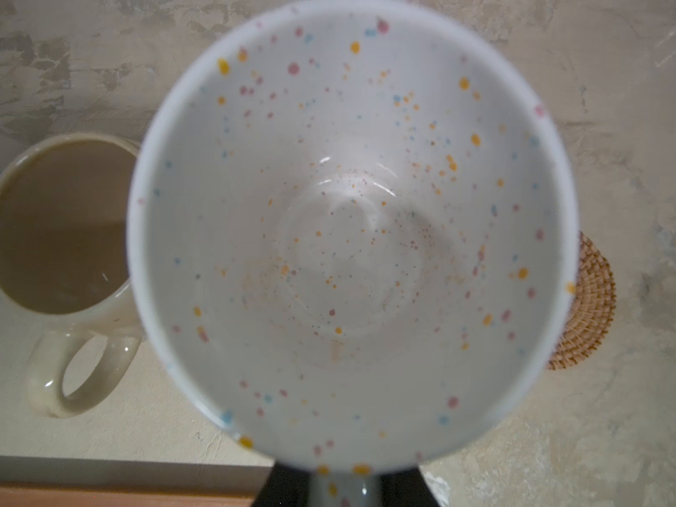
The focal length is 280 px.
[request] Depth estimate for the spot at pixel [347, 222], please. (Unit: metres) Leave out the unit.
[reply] 0.119
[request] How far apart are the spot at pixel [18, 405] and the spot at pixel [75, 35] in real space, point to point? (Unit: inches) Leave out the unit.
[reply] 11.9
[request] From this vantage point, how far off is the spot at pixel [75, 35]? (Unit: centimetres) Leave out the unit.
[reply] 27.3
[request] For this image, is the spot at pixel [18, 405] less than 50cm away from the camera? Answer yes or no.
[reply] Yes.
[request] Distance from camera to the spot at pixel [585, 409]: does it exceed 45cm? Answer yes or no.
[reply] No.
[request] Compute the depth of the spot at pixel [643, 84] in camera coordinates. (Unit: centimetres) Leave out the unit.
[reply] 24.1
